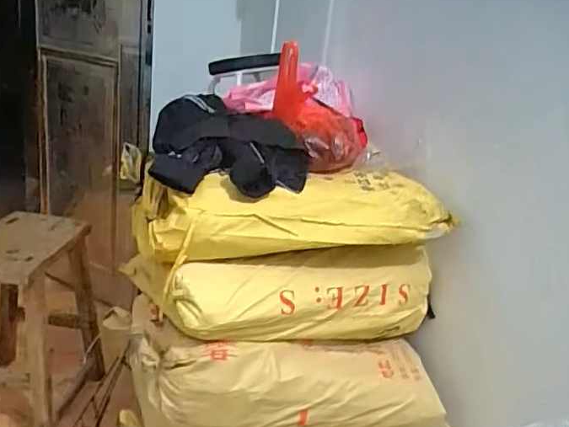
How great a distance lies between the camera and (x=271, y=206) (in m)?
1.10

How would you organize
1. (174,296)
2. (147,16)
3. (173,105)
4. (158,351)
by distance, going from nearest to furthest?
(174,296) < (158,351) < (173,105) < (147,16)

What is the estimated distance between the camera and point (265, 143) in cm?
120.8

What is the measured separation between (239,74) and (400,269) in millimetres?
1096

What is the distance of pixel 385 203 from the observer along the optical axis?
47.42 inches

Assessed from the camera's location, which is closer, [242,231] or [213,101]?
[242,231]

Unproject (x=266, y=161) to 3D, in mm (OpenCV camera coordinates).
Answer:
(-36, -107, 1145)

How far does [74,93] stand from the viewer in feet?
8.17

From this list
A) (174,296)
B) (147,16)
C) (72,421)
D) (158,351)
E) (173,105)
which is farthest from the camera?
(147,16)

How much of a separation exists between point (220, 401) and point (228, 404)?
1.7cm

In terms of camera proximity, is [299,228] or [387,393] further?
[387,393]

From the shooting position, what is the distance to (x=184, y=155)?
1.08 metres

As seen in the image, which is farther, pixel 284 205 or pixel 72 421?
pixel 72 421

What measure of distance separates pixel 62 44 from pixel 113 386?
1457 mm

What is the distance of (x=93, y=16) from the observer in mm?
2111

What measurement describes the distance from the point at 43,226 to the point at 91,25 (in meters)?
0.89

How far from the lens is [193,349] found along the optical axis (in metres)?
1.08

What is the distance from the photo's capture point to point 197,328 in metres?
1.04

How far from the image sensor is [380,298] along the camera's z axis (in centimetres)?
125.4

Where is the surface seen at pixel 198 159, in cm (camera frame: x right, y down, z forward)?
(-16.9, -10.6, 110.2)

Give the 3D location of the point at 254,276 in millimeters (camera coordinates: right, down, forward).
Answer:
(-60, 124, 1105)

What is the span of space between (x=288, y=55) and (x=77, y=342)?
133.4cm

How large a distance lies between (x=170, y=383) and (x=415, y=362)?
0.57 metres
